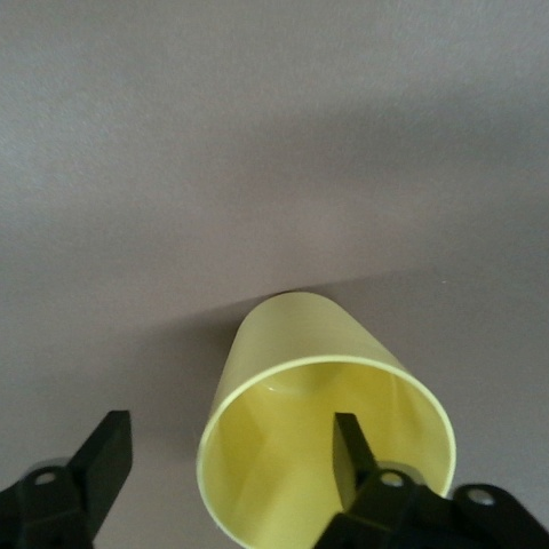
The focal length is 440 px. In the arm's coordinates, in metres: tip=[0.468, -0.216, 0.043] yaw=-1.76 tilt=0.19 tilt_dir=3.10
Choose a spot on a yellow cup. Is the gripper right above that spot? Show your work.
Yellow cup: at (304, 363)
Spot straight below the gripper: (230, 447)
Gap right in the picture ≈ 0.022 m
Gap up in the picture ≈ 0.050 m
Picture right, in the arm's axes = (cos(yaw), sin(yaw)) = (cos(-1.76), sin(-1.76)) = (-0.188, -0.982)
Picture up, in the arm's axes = (-sin(yaw), cos(yaw)) = (0.982, -0.188)
Move = gap right * picture right + gap up * picture up = 0.022 * (-0.188, -0.982) + 0.050 * (0.982, -0.188) = (0.045, -0.031) m
Target = tip + move = (0.468, -0.216) + (0.045, -0.031) = (0.513, -0.247) m
Length of the move = sqrt(0.045^2 + (-0.031)^2) = 0.055 m
Lined up (within 0.02 m)? 0.055 >= 0.02, so no
